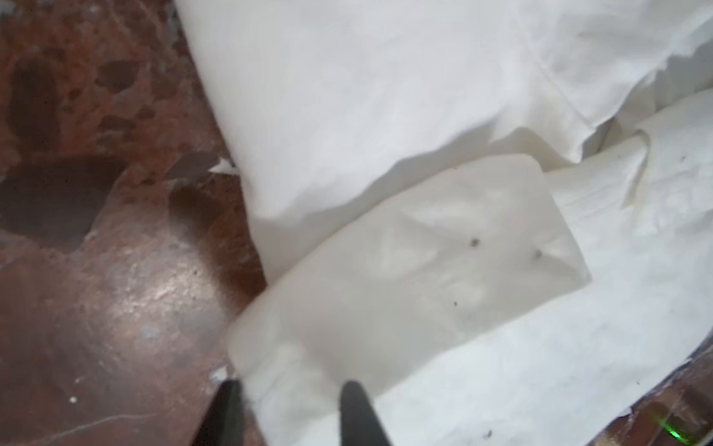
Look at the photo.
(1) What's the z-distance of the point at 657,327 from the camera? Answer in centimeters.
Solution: 23.5 centimeters
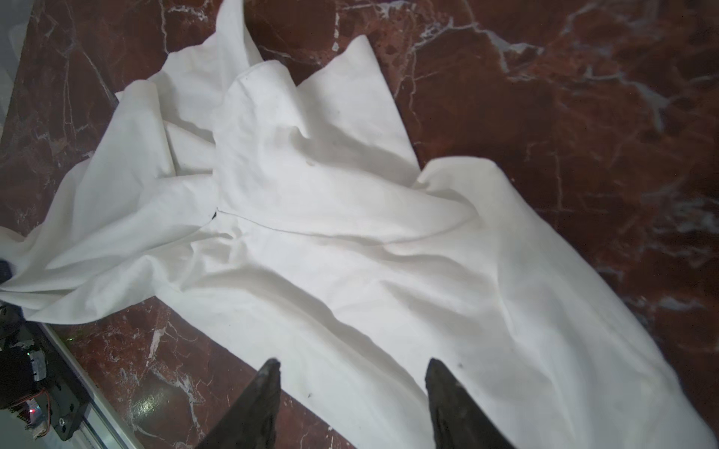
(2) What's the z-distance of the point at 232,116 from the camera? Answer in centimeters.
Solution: 20.2 centimeters
